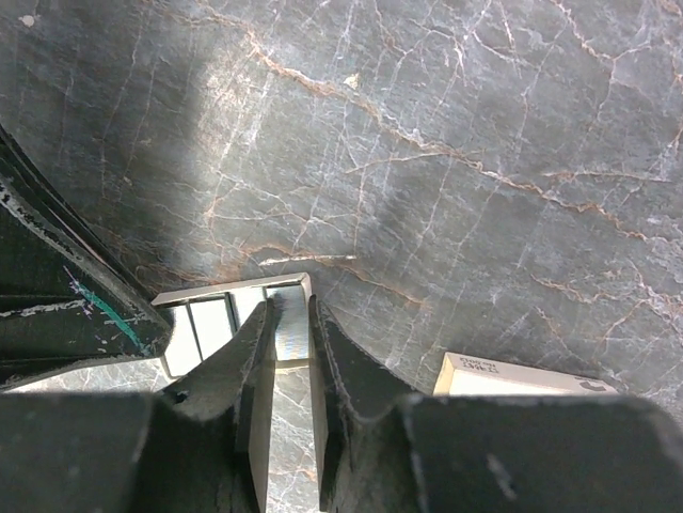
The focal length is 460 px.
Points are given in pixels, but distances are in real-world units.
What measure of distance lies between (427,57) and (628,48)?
0.06m

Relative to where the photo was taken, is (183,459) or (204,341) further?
(204,341)

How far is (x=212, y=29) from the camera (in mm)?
138

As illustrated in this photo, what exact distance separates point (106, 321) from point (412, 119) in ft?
0.36

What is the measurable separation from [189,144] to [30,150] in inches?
2.26

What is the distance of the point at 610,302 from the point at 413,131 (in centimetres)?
8.6

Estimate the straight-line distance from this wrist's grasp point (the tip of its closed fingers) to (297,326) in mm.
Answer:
16

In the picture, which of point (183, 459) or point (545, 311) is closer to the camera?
point (183, 459)

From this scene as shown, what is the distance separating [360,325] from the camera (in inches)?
6.48

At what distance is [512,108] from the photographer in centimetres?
14.4

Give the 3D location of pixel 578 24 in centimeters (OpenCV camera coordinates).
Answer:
(6.7, -6.6, 13.7)

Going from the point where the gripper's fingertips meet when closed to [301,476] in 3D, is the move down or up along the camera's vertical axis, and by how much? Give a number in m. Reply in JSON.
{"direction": "down", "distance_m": 0.071}

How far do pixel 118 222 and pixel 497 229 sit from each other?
12.9 centimetres

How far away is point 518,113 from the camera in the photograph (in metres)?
0.14

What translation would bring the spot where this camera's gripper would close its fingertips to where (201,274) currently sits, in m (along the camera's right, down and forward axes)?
(-0.034, -0.011, 0.012)

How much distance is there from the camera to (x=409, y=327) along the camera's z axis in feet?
0.54

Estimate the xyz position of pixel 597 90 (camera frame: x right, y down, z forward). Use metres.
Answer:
(0.074, -0.049, 0.142)

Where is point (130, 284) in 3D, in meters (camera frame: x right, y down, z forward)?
(-0.066, 0.009, 0.139)

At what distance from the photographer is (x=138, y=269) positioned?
16.1cm

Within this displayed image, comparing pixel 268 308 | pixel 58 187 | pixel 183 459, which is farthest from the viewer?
pixel 58 187

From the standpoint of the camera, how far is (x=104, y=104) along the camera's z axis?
5.71 inches

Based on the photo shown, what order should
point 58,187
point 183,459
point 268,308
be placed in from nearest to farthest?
point 183,459, point 268,308, point 58,187

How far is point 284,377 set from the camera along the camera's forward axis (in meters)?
0.17

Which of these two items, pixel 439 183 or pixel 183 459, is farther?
pixel 439 183

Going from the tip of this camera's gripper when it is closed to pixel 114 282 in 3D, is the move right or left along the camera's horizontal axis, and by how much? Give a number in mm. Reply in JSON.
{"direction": "left", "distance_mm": 48}

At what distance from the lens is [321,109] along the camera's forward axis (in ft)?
0.47
